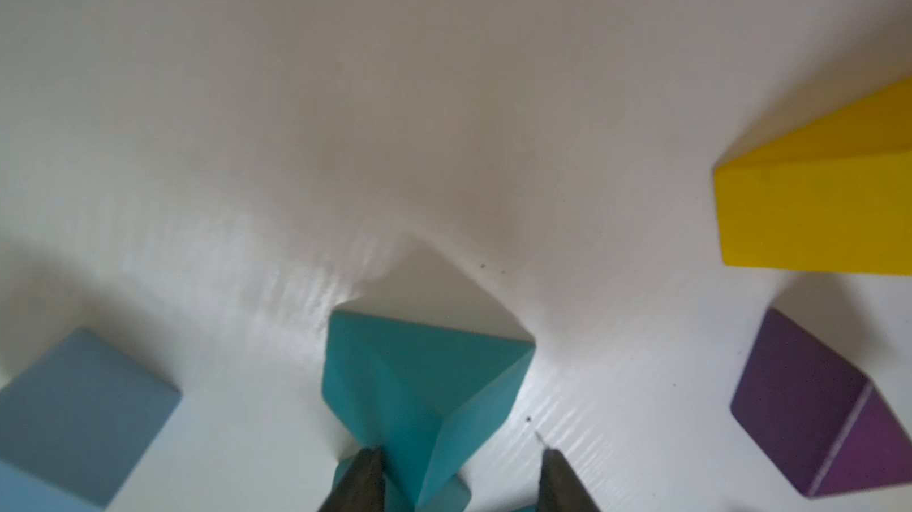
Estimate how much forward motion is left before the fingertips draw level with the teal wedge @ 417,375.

0.5 cm.

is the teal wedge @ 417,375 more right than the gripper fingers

No.

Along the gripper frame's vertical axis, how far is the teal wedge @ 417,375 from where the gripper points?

2.4 cm up.

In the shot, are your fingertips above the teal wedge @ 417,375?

No.

